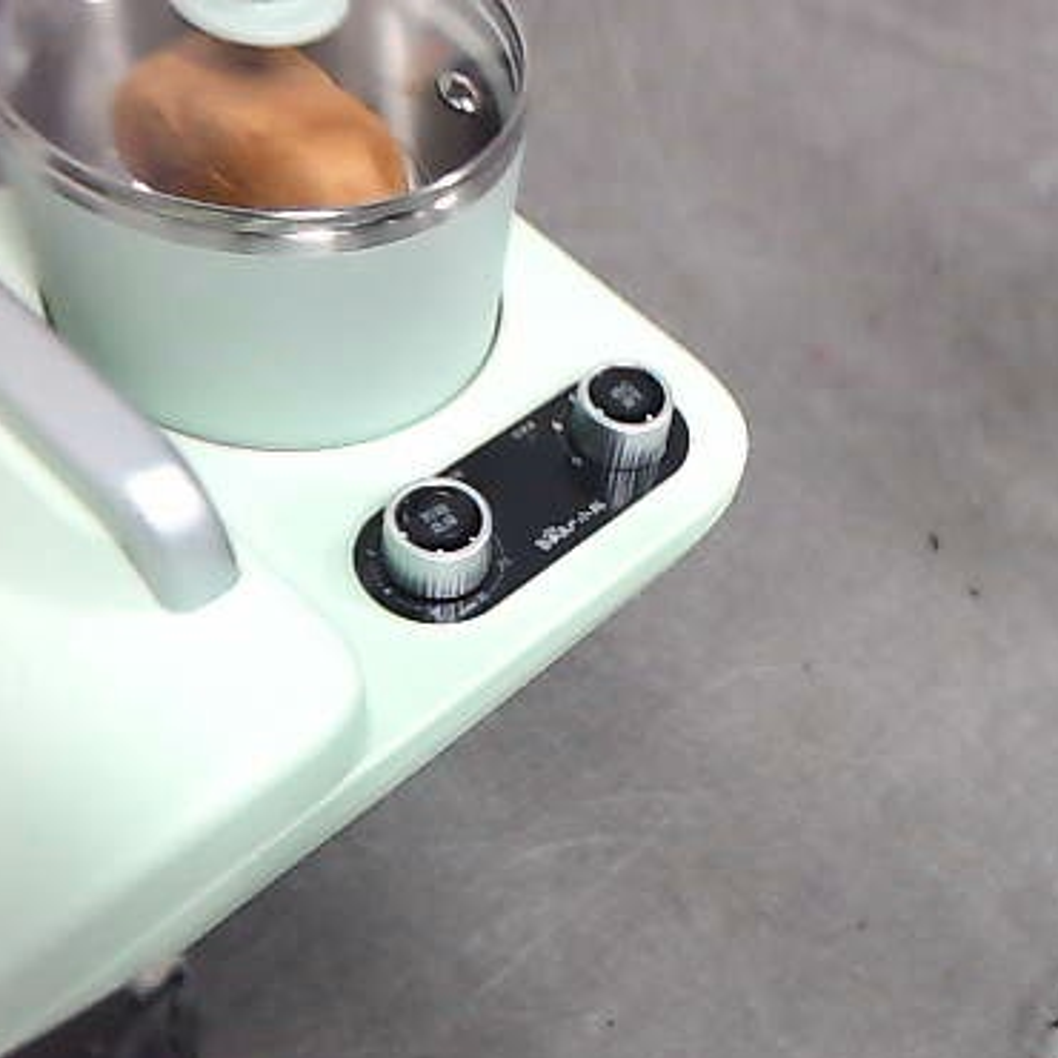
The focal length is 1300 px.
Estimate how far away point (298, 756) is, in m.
0.33
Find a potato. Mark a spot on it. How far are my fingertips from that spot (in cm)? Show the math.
Where the fingertips would meet: pixel (650, 999), depth ≈ 12.3 cm
Potato: pixel (261, 130), depth ≈ 37.6 cm
Forward = object depth - fingertip depth = 37.6 - 12.3 = 25.3 cm
Right of the fingertips ≈ -11.0 cm
Down from the fingertips ≈ -19.0 cm
Distance = sqrt(forward^2 + right^2 + down^2) = sqrt(25.3^2 + (-11.0)^2 + (-19.0)^2) = 33.5 cm
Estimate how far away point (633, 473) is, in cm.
43.2
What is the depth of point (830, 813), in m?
0.45
